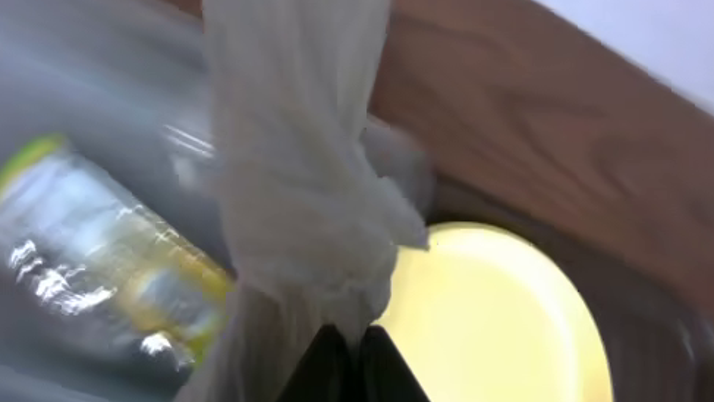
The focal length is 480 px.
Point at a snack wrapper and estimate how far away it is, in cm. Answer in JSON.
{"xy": [94, 261], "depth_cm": 20.5}
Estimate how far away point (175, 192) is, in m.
0.248
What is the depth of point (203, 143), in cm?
25.9
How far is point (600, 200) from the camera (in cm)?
35.3
